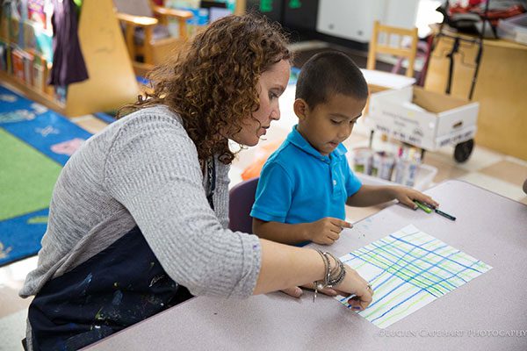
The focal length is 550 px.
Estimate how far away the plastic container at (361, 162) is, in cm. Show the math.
Edge pixels: (363, 147), (363, 174)
Actual span ≈ 14.8 cm
Span in pixels = 174 - 147 = 27 px
Depth = focal length × actual span / span in pixels = 550 × 14.8 / 27 = 301.5 cm
